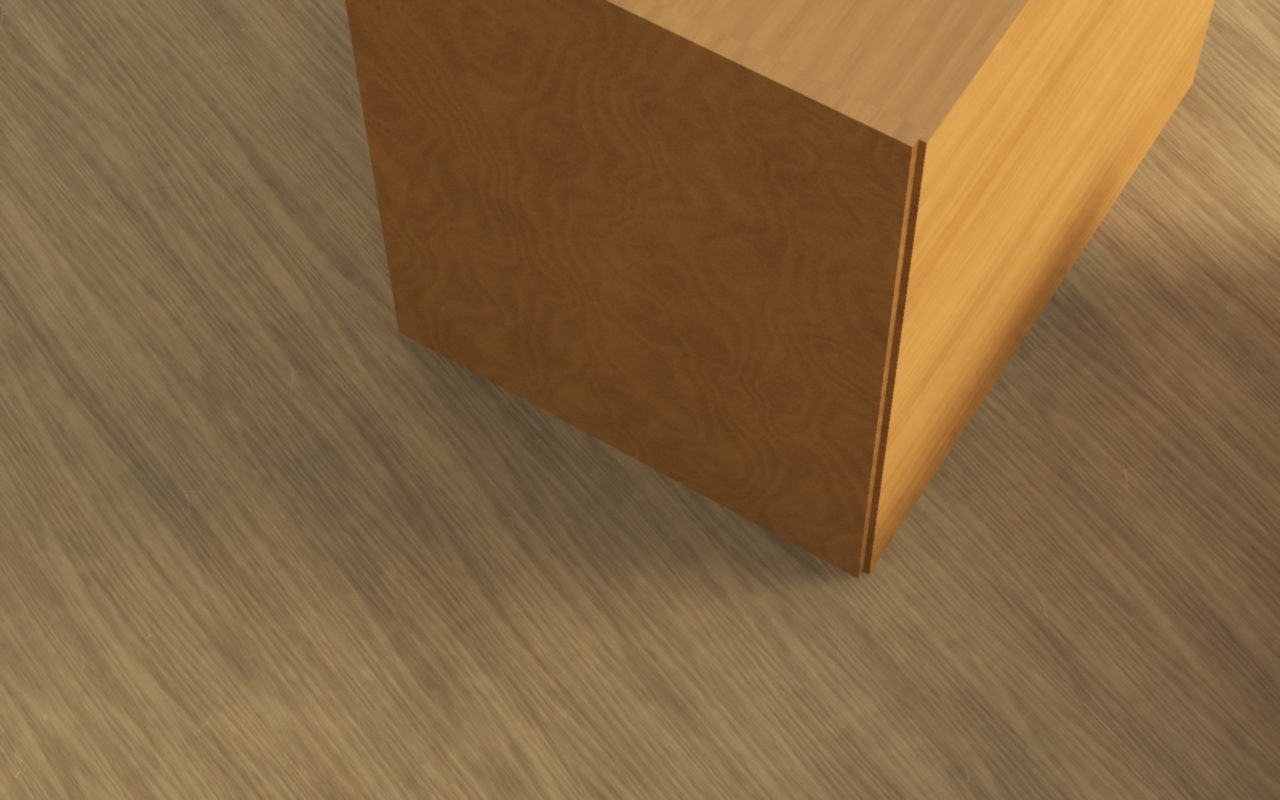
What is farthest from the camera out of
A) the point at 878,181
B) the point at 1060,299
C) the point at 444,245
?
the point at 1060,299

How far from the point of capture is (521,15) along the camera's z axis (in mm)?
1046

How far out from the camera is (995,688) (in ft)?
4.01

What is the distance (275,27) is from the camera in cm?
143.7

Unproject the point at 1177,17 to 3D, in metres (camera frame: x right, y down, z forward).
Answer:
(0.263, -0.187, 1.285)

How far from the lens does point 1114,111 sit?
125.5cm

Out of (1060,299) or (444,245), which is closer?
(444,245)

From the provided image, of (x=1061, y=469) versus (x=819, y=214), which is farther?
(x=1061, y=469)

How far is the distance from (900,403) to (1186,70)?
343mm

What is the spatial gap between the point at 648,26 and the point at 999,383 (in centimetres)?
38.0

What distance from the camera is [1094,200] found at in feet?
4.32

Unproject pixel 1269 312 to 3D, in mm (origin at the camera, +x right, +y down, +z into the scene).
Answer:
(319, -44, 1331)

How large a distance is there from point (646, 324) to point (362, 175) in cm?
26.5

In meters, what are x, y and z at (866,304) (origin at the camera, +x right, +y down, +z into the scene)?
(0.092, -0.039, 1.065)

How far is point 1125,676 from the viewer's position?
1.23 metres

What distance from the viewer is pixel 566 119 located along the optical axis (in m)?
1.09

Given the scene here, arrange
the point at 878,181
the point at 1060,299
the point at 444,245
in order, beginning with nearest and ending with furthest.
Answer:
the point at 878,181
the point at 444,245
the point at 1060,299

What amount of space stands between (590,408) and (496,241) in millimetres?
115

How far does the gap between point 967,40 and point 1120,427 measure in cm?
35.7

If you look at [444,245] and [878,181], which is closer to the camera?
[878,181]

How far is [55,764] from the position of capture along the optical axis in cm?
120.7

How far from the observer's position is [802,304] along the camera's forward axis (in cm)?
109.3

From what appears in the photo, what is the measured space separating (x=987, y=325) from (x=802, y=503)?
0.393 ft
